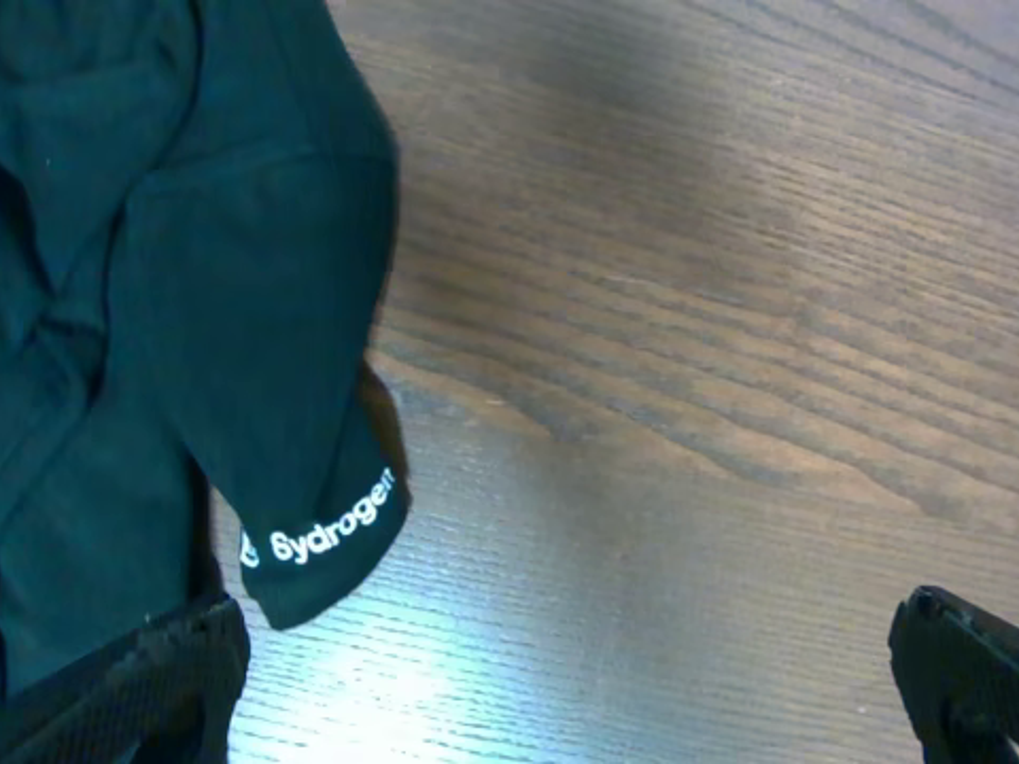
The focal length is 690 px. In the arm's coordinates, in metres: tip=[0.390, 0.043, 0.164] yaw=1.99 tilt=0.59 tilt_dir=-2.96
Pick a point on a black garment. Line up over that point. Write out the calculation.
Black garment: pixel (145, 166)
Going straight down, the gripper lands at: (498, 523)
Offset right in the picture ≈ -0.130 m
Offset up in the picture ≈ 0.127 m
Picture right, in the arm's axes = (cos(yaw), sin(yaw)) = (cos(1.99), sin(1.99)) = (-0.407, 0.913)
Picture up, in the arm's axes = (-sin(yaw), cos(yaw)) = (-0.913, -0.407)
Move = offset right × picture right + offset up × picture up = -0.130 × (-0.407, 0.913) + 0.127 × (-0.913, -0.407) = (-0.063, -0.170) m
Goal = tip + move = (0.390, 0.043) + (-0.063, -0.170) = (0.327, -0.127) m
Distance to move = √((-0.063)² + (-0.170)²) = 0.181 m
Lined up before the move (within 0.02 m)? 0.181 ≥ 0.02, so no
